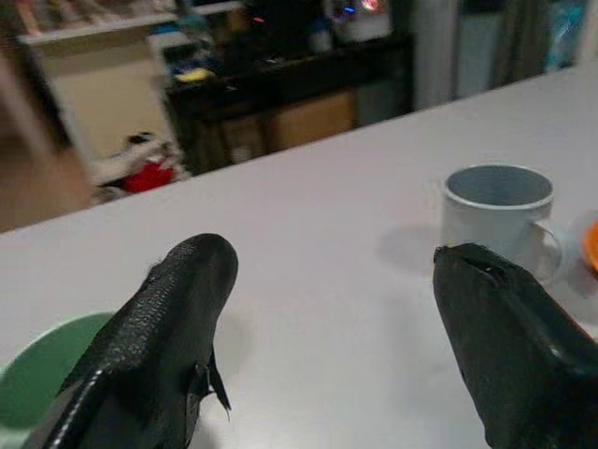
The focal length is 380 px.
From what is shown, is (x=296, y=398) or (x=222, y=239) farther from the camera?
(x=296, y=398)

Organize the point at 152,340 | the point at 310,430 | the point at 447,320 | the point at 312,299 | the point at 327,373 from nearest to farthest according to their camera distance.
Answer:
1. the point at 152,340
2. the point at 447,320
3. the point at 310,430
4. the point at 327,373
5. the point at 312,299

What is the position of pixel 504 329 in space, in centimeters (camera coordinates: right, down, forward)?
(3.7, 1.9, 6.9)

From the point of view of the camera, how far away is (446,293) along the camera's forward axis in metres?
0.095

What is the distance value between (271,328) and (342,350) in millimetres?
66

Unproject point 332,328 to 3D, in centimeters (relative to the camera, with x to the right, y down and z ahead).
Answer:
(2.6, 8.5, 31.6)

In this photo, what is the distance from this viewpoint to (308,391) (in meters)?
0.270

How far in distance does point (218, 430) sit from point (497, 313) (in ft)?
0.778

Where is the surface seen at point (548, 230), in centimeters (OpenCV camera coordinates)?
(17.5, 0.3, 26.7)

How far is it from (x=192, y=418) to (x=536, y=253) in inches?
11.44

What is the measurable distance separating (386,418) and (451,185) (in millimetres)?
205

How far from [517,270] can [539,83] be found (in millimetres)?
1009

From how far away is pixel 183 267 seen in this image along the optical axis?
0.079m

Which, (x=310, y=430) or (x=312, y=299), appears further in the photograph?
(x=312, y=299)

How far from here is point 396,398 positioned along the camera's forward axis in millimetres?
254

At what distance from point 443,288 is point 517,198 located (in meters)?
0.265

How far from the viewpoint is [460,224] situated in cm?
29.2

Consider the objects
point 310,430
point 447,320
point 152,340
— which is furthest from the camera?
point 310,430

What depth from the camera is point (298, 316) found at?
0.335 meters

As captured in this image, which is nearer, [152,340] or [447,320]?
[152,340]

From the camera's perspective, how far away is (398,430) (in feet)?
0.769

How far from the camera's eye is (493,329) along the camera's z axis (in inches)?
2.85

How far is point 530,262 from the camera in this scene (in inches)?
11.31
